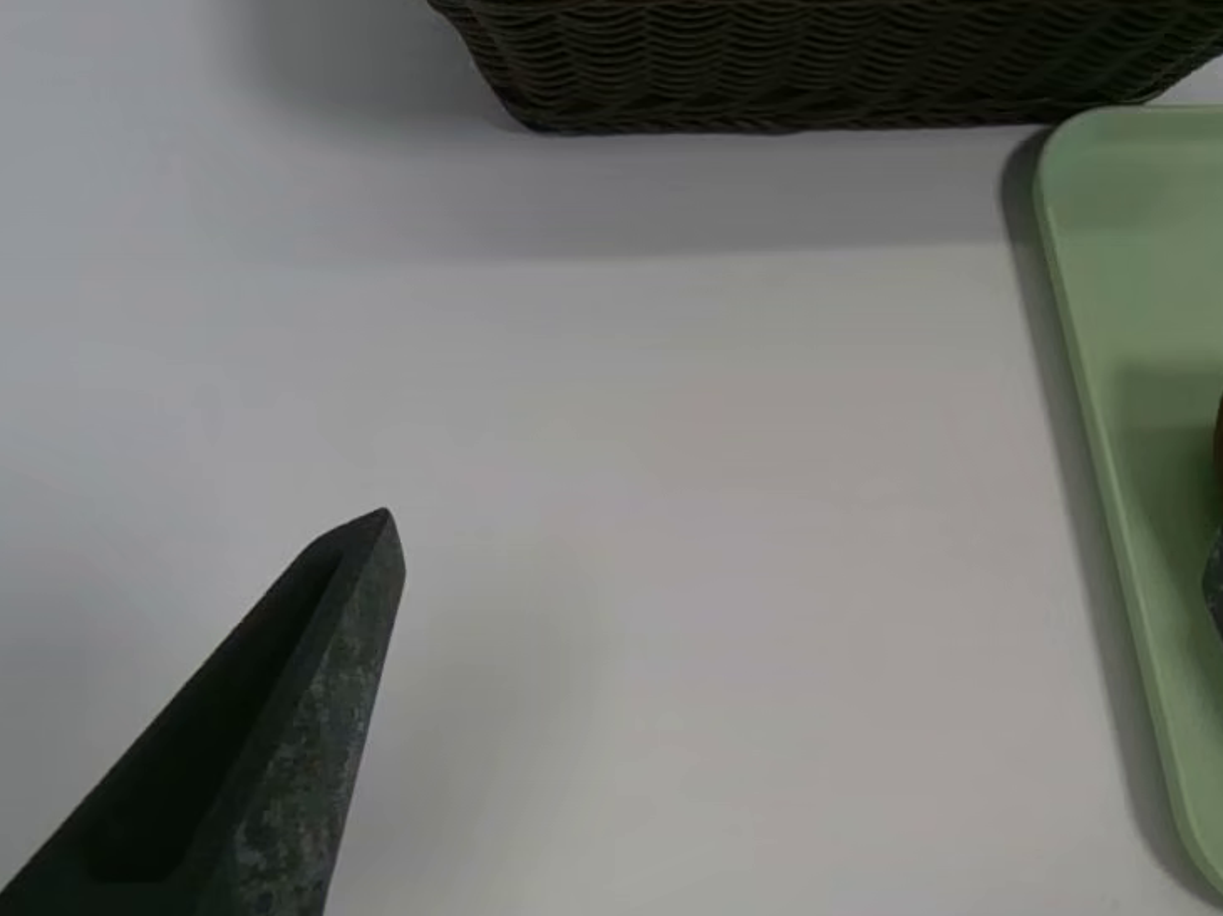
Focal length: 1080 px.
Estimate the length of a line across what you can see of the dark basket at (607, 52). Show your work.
True span ≈ 23.2 cm
Edge pixels: (473, 56), (1215, 56)
Span in pixels = 1215 - 473 = 742 px
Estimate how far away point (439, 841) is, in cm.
28.0
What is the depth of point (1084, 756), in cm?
30.0
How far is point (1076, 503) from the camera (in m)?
0.328
